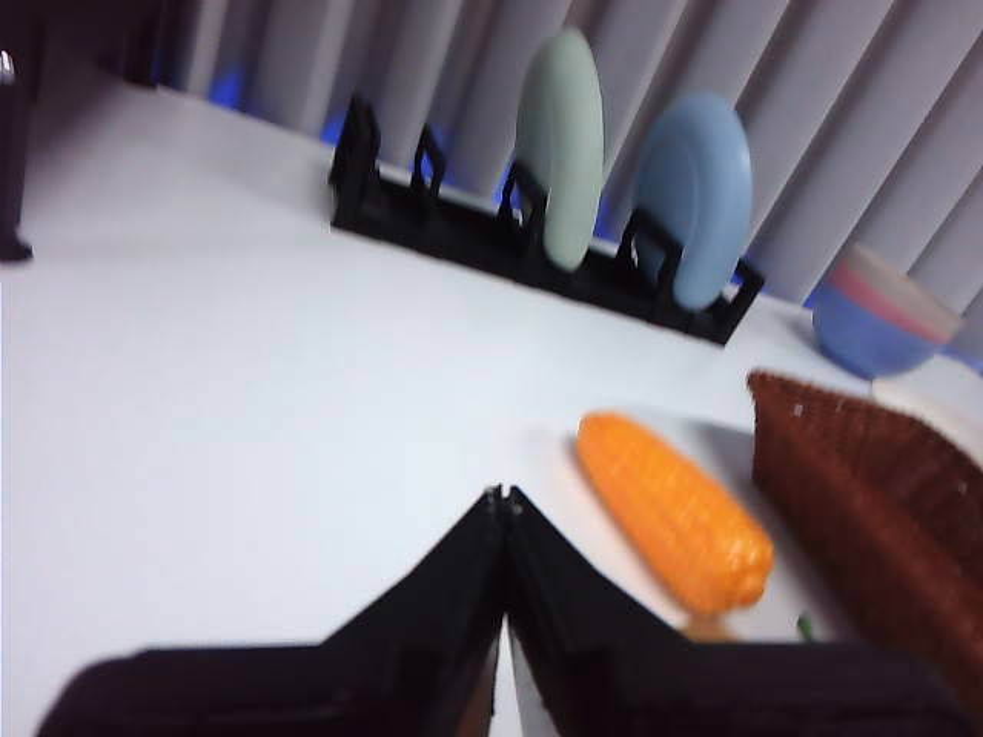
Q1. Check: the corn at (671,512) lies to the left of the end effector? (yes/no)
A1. no

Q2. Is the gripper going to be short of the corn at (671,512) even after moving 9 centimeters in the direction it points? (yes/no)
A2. yes

